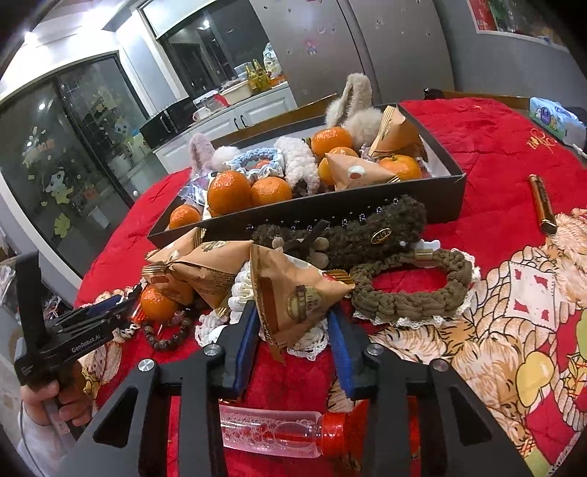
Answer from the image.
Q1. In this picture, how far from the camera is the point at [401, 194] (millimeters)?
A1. 133

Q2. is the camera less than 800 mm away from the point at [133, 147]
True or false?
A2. false

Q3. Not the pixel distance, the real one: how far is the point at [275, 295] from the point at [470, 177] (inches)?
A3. 8.3

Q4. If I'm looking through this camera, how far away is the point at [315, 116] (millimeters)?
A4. 572

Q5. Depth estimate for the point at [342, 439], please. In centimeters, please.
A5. 6.9

